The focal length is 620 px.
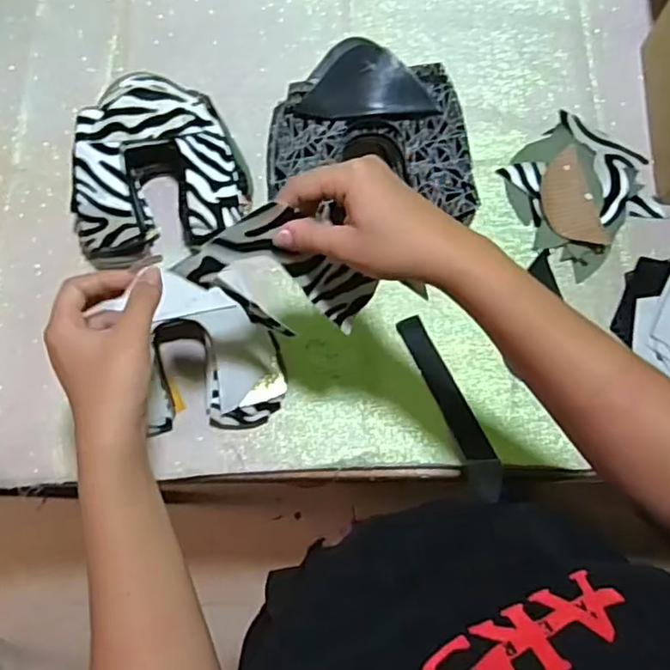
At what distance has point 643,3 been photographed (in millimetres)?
700

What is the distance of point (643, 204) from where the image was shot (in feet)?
2.078

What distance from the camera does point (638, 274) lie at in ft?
2.032

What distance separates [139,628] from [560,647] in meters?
0.235

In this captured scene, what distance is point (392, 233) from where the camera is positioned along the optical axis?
0.363 meters

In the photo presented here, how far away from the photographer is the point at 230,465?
584 millimetres

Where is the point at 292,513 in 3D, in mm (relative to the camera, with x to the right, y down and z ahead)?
(-41, 170, 597)

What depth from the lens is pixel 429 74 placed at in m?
0.582

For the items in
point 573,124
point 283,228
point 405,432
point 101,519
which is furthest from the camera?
point 573,124

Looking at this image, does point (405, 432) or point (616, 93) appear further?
point (616, 93)

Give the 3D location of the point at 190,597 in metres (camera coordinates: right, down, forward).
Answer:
(-0.087, 0.157, 0.374)

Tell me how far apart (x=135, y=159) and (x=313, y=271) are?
1.088 feet

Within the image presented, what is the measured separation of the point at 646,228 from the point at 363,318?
0.993 ft

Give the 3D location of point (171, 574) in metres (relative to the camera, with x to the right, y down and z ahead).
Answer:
(-0.095, 0.139, 0.364)

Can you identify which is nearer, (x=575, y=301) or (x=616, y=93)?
(x=575, y=301)

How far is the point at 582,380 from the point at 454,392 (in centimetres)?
23.6

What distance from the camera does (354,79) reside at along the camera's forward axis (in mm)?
581

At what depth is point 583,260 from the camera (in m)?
0.622

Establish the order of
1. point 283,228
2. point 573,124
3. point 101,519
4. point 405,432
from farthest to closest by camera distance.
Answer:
point 573,124, point 405,432, point 283,228, point 101,519

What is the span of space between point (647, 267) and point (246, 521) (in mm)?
464

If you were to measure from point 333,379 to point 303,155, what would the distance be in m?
0.214

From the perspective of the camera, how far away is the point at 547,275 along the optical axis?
24.49 inches

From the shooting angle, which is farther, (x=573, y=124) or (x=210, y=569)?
(x=573, y=124)
